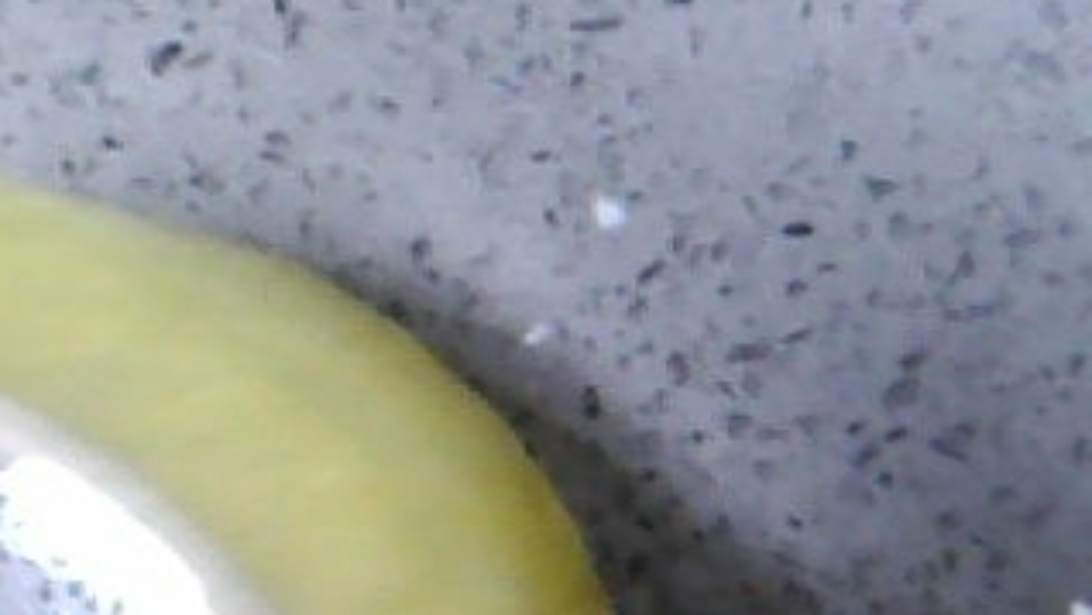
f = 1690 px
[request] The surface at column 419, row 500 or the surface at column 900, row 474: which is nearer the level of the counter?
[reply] The one that's lower is the surface at column 900, row 474.
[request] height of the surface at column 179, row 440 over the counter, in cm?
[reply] Measured up from the counter, the surface at column 179, row 440 is at 4.9 cm.
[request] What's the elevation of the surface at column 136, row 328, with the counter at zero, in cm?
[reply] Measured up from the counter, the surface at column 136, row 328 is at 4.9 cm.
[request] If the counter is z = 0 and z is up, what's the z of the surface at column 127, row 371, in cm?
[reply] Relative to the counter, the height of the surface at column 127, row 371 is 4.9 cm.
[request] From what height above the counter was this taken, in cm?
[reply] The camera is 16.4 cm above the counter.
